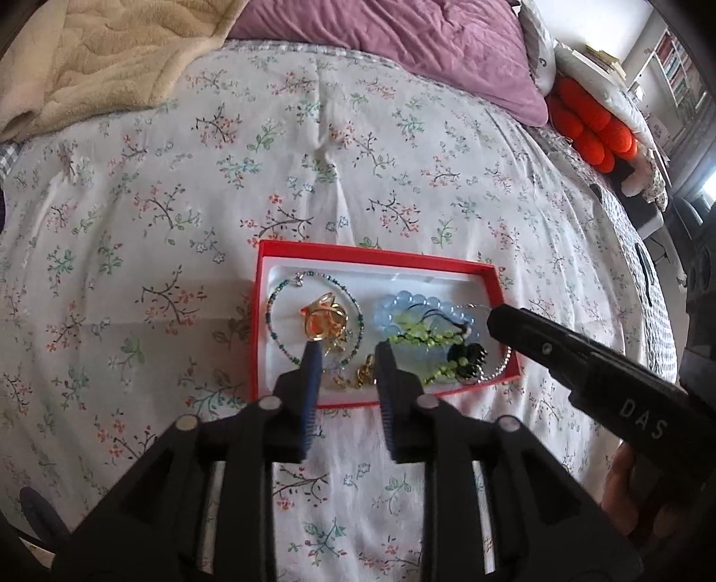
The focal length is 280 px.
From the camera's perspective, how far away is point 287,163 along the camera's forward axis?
25.3 centimetres

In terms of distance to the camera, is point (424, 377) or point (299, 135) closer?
point (424, 377)

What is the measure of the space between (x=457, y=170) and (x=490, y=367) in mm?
258

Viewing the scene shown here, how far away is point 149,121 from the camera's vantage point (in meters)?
0.212

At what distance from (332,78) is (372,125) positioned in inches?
3.56

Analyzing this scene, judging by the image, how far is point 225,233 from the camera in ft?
0.658

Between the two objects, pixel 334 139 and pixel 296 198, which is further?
pixel 334 139

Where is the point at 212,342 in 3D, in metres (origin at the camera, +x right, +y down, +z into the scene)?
(-0.089, 0.040, 0.165)

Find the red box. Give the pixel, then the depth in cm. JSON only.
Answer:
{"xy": [382, 260], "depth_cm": 18.0}

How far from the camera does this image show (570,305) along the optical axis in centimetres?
29.2

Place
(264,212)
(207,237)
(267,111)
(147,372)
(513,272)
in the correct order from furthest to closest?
(513,272)
(267,111)
(264,212)
(207,237)
(147,372)

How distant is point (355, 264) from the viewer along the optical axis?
179 mm

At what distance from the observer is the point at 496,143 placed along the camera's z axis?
35.4 centimetres

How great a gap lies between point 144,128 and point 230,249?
0.670ft

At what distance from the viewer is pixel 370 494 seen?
15.4 centimetres

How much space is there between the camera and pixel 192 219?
0.197 meters

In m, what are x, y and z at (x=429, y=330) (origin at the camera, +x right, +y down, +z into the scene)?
(0.054, 0.031, 0.170)

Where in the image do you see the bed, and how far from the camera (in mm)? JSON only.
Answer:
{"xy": [134, 232], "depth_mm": 181}

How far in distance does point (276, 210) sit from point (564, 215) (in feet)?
1.615
